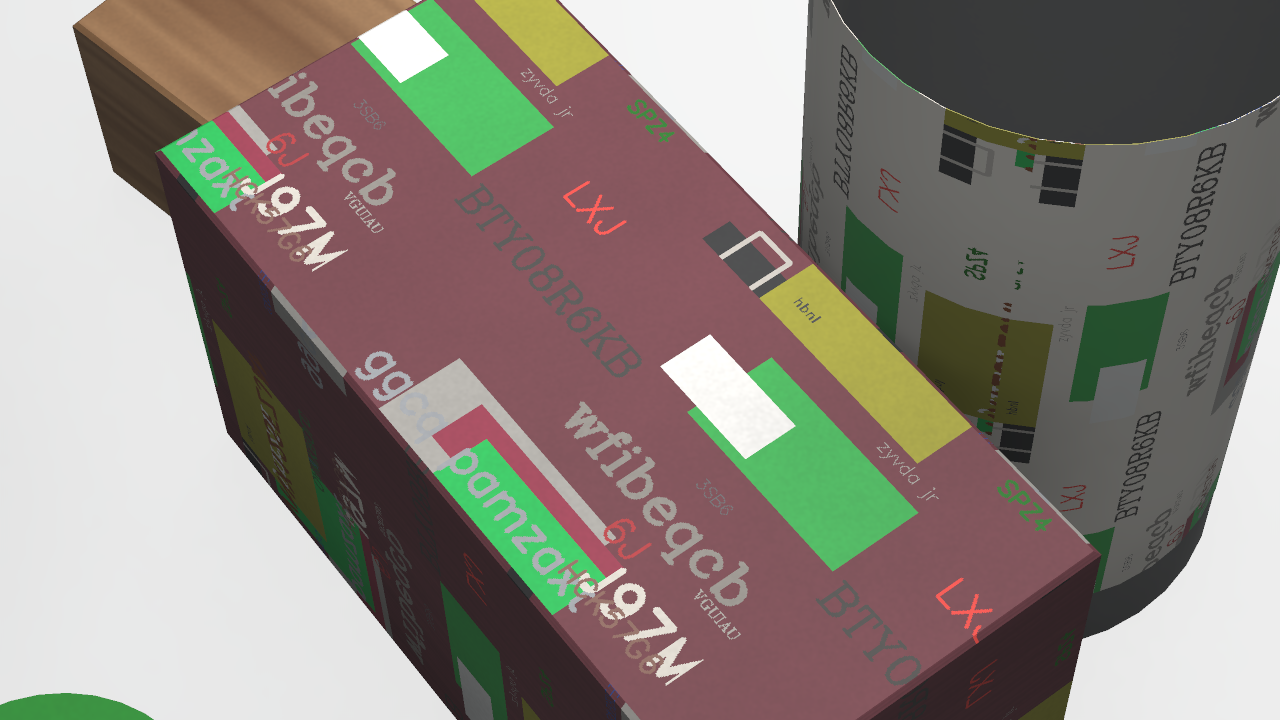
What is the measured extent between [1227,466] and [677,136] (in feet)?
0.39

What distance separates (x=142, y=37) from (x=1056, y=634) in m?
0.19

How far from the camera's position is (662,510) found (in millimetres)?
380

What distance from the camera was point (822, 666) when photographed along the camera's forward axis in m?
0.37

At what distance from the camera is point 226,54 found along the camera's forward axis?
471 mm

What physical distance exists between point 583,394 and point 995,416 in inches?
2.28

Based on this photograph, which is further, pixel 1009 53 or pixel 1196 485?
pixel 1196 485

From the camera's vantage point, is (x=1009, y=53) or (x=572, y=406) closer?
(x=1009, y=53)

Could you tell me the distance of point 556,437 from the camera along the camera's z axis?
1.267 ft

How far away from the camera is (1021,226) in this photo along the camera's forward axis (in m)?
0.36

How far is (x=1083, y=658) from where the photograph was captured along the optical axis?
1.487 feet

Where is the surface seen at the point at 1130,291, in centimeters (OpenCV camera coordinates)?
(6.4, -0.9, 37.3)

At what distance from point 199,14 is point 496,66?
0.250 ft

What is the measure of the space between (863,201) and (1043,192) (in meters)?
0.03

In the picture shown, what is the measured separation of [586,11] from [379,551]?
5.44 inches

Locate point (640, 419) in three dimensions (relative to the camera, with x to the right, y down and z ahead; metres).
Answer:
(0.000, 0.008, 0.387)

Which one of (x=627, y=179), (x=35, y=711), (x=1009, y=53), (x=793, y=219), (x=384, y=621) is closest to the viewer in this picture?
(x=35, y=711)

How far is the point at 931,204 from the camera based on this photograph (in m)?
0.37

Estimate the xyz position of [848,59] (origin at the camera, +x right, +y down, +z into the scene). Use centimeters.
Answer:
(2.6, -3.8, 36.2)

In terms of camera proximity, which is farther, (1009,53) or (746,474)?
(746,474)

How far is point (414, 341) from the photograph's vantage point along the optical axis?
39.5cm

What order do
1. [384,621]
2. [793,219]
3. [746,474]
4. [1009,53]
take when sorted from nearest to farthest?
[1009,53]
[746,474]
[384,621]
[793,219]

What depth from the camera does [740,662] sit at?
1.203 ft
